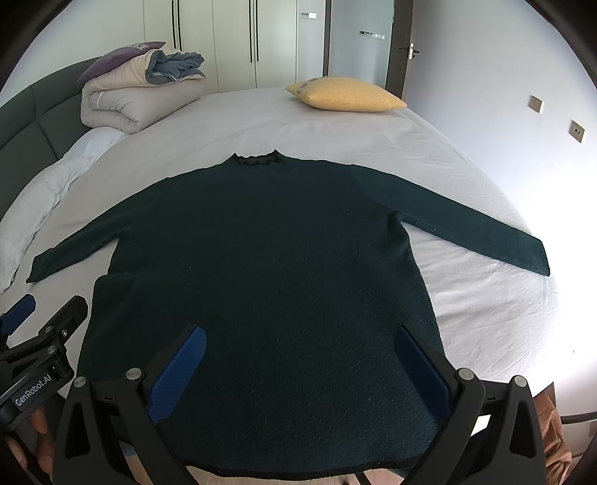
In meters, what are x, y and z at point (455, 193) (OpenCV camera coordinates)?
(0.381, -0.159, 0.443)

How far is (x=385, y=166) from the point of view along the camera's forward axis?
514 millimetres

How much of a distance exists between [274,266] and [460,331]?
25.4cm

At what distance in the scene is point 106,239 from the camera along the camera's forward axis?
1.141 feet

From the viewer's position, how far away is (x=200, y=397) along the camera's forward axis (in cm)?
18.2

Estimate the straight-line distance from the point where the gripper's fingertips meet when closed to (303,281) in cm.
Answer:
15.5

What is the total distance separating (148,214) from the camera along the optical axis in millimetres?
386

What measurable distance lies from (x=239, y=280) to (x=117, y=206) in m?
0.409

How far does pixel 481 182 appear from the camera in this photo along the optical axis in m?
0.469

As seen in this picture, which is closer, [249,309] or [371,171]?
[249,309]

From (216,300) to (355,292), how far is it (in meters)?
0.169

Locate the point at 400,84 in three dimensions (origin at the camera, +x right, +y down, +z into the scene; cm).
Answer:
(116.0, -197.0, 182.4)

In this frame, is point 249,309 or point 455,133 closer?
point 249,309

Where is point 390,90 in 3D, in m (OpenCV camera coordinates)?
(1.159, -2.107, 2.126)

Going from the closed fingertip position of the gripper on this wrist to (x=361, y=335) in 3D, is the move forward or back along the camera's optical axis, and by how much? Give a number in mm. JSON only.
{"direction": "forward", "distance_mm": 94}

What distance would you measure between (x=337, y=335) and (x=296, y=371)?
57 millimetres

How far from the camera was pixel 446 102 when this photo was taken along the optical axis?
4.665 feet

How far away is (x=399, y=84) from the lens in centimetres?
187.2

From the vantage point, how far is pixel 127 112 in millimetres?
773

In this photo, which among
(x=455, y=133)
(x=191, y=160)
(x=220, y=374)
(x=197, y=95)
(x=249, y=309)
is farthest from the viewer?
(x=455, y=133)

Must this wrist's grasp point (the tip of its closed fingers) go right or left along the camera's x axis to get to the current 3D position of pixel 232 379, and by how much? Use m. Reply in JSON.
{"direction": "left", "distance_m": 0.066}

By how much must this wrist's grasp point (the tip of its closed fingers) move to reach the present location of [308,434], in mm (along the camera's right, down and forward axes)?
(8, 121, 31)

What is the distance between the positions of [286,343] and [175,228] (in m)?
0.280

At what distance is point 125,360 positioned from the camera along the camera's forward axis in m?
0.207

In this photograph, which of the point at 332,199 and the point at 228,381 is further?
the point at 332,199

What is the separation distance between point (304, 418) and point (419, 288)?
0.195 metres

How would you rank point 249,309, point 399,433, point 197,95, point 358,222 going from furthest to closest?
1. point 197,95
2. point 358,222
3. point 249,309
4. point 399,433
